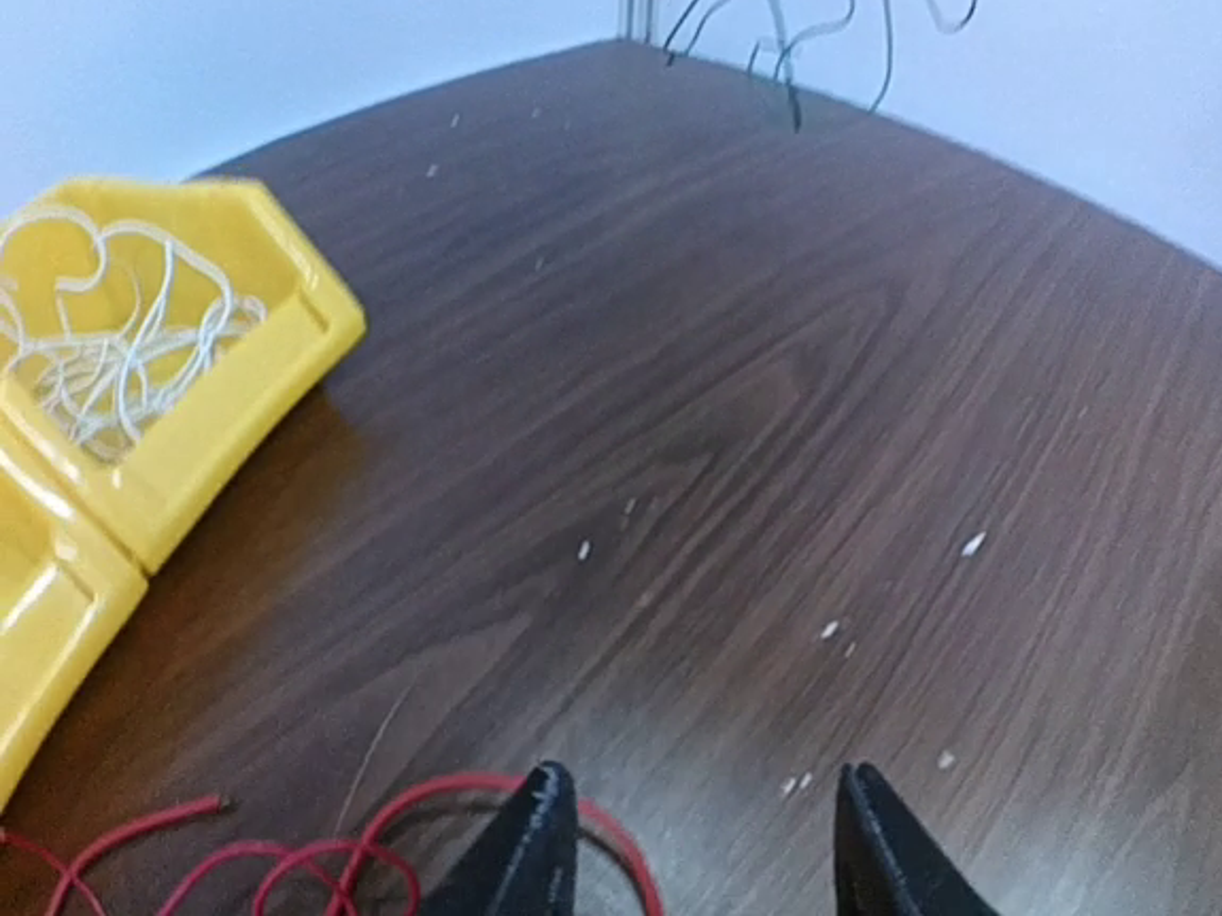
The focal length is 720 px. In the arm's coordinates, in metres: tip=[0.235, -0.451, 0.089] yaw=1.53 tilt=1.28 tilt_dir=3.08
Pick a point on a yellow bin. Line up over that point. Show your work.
Yellow bin: at (96, 528)
Spot straight below the gripper: (676, 895)
Offset right in the image ≈ -0.156 m
Offset up in the image ≈ 0.051 m
Image right, in the arm's axes = (cos(yaw), sin(yaw)) = (cos(1.53), sin(1.53)) = (0.041, 0.999)
Image up, in the arm's axes = (-sin(yaw), cos(yaw)) = (-0.999, 0.041)
Move = offset right × image right + offset up × image up = -0.156 × (0.041, 0.999) + 0.051 × (-0.999, 0.041) = (-0.057, -0.154) m
Target = tip + move = (0.235, -0.451) + (-0.057, -0.154) = (0.178, -0.605) m
Length of the move = √((-0.057)² + (-0.154)²) = 0.164 m
Lined up to begin with (within 0.02 m)? 0.164 ≥ 0.02, so no
